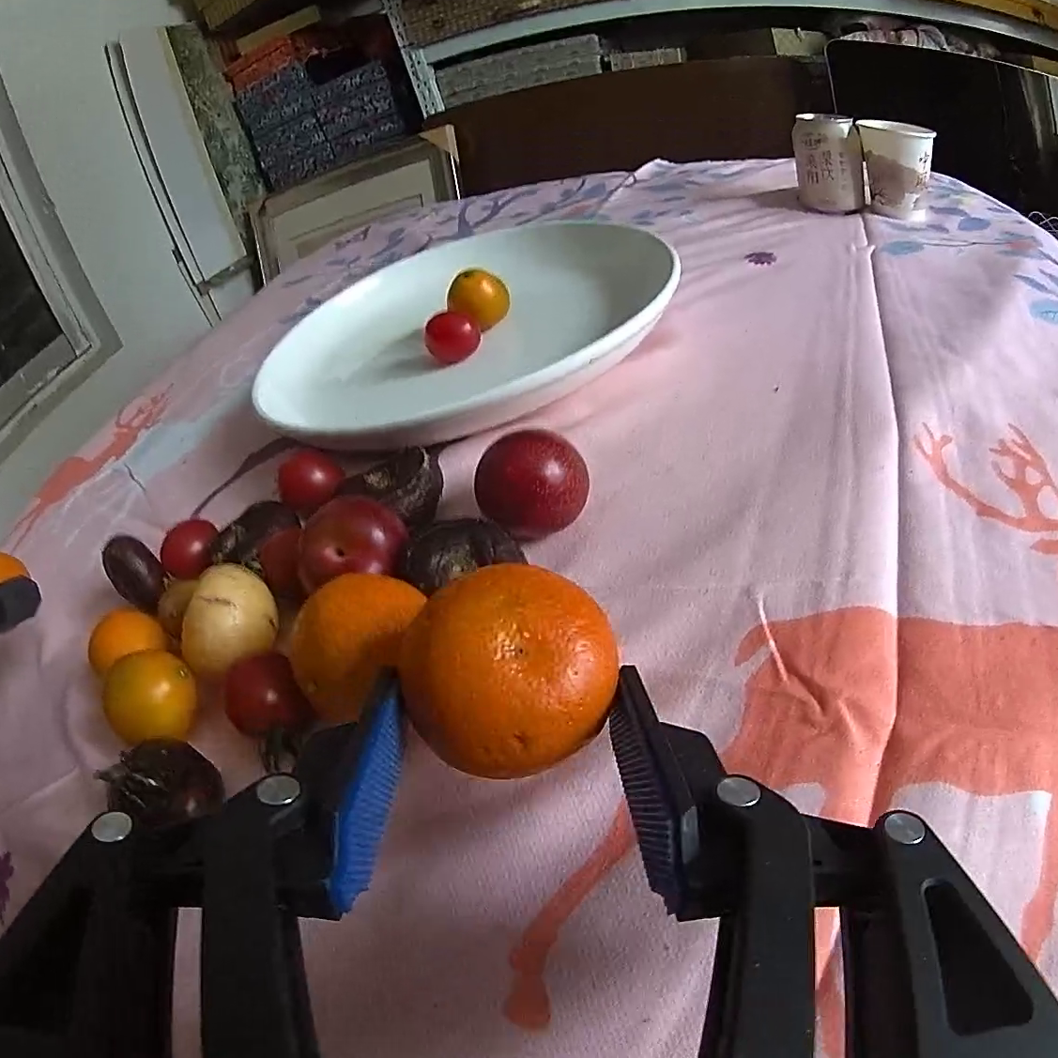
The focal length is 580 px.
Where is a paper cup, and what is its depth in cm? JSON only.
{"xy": [900, 152], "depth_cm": 31.5}
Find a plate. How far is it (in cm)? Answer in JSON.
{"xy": [353, 380], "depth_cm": 33.9}
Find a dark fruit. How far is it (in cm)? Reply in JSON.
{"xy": [530, 474], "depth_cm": 18.7}
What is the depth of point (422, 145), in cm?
112.7
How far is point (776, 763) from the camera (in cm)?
12.1
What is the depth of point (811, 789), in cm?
11.3
